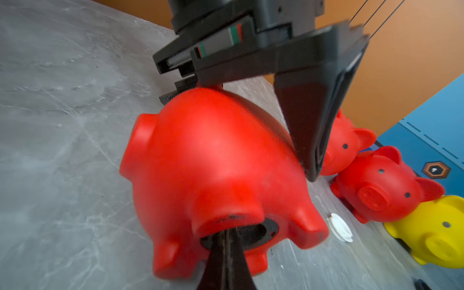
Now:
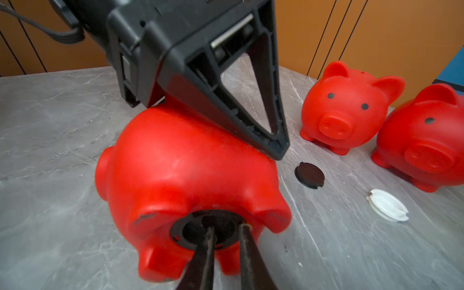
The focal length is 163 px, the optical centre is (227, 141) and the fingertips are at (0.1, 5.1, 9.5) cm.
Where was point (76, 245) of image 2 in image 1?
[53, 213]
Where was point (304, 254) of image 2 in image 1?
[285, 259]
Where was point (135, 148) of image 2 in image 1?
[207, 131]
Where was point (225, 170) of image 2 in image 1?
[290, 184]
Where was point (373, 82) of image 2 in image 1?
[355, 129]
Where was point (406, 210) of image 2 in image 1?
[351, 234]
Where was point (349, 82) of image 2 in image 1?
[339, 122]
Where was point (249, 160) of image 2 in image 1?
[300, 178]
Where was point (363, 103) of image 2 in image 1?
[344, 143]
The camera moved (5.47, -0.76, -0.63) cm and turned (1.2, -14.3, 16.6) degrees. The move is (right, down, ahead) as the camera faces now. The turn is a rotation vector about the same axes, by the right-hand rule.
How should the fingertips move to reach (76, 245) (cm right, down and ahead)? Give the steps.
In image 1: (53, 213)
Lens distortion: small
With the camera's turn undone = (53, 213) rotated by (-1.2, 14.3, -16.6) degrees = (143, 238)
Disparity in x = 143 - 76 = 67 px
Pixels from centre = 143 - 227 = -84 px
Depth = (focal length * move right - pixels from centre * move ahead) / disparity = (163 * 5.47 - (-84) * (-0.63)) / 67 = (891.61 - 52.92) / 67 = 838.69 / 67 = 12.5 cm
Right of the camera ~ -11.6 cm
Down from the camera ~ 7.5 cm
Offset = (right, down, depth) - fingertips = (-11.6, 7.5, 12.5) - (0.1, 5.1, 9.5) = (-11.7, 2.4, 3.0) cm
If I closed now, would that point be between the fingertips? no
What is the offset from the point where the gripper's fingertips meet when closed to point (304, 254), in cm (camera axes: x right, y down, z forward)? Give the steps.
In image 1: (285, 259)
Lens distortion: small
With the camera's turn undone = (285, 259) rotated by (-1.2, 14.3, -16.6) degrees = (378, 253)
Disparity in x = 378 - 304 = 74 px
Pixels from centre = 378 - 227 = 151 px
Depth = (focal length * move right - pixels from centre * move ahead) / disparity = (163 * 5.47 - 151 * (-0.63)) / 74 = (891.61 - (-95.13)) / 74 = 986.74 / 74 = 13.3 cm
Right of the camera ~ 6.4 cm
Down from the camera ~ 8.6 cm
Offset = (right, down, depth) - fingertips = (6.4, 8.6, 13.3) - (0.1, 5.1, 9.5) = (6.3, 3.5, 3.8) cm
If I closed now, would that point be between the fingertips? no
